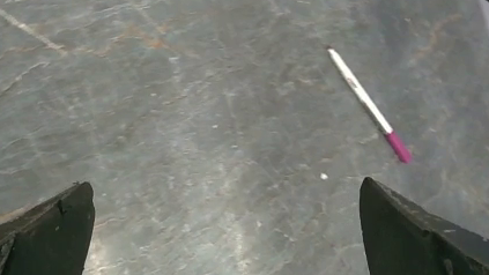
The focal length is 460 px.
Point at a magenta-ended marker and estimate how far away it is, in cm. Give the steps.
Pixel: (405, 156)
Opposite edges: (330, 48), (408, 161)
Size in pixels = √((408 − 330)² + (161 − 48)²) = 137 px
Real size ≈ 16.8 cm
Depth = focal length × real size / size in pixels = 460 × 16.8 / 137 = 56.4 cm
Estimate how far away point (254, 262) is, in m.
0.40
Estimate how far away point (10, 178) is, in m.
0.30
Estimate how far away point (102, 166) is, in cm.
34.0
